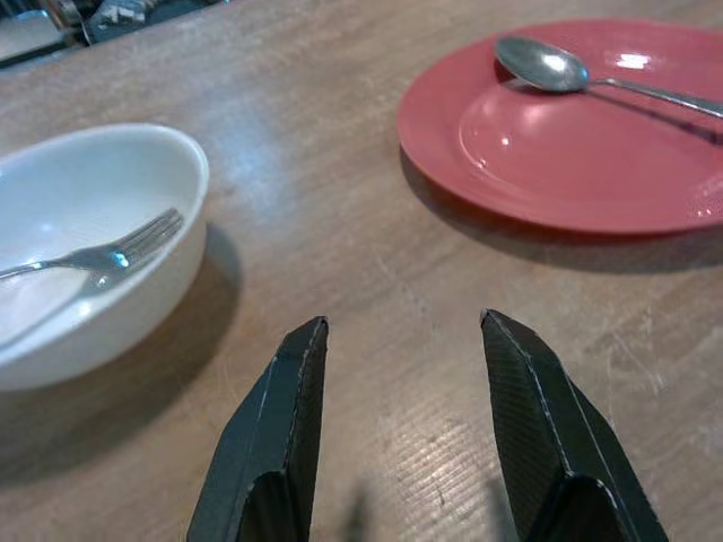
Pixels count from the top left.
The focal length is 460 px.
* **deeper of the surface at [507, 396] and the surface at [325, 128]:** The surface at [325, 128]
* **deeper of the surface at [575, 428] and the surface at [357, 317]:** The surface at [357, 317]
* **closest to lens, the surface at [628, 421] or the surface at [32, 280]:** The surface at [628, 421]
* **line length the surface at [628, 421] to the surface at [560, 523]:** 9.0 cm
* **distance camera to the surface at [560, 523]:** 7.1 cm
